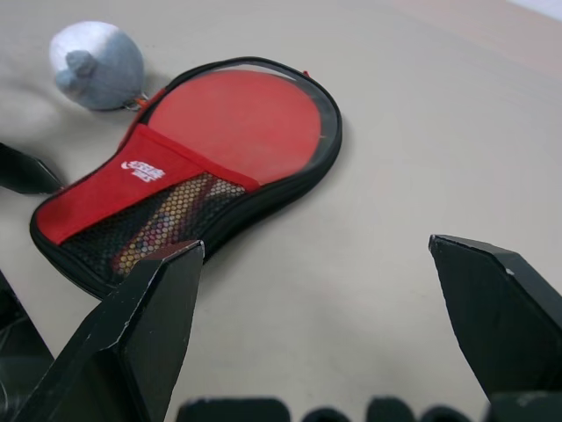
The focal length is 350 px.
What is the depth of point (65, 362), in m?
0.055
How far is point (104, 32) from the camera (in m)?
0.296
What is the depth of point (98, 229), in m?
0.226
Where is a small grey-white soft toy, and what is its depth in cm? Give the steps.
Pixel: (97, 61)
Edges: (97, 22), (97, 109)
Size in pixels = 109 - 22 = 87 px
Physical size ≈ 7.3 cm
Distance from the camera = focal length × physical size / size in pixels = 350 × 7.3 / 87 = 29.4 cm
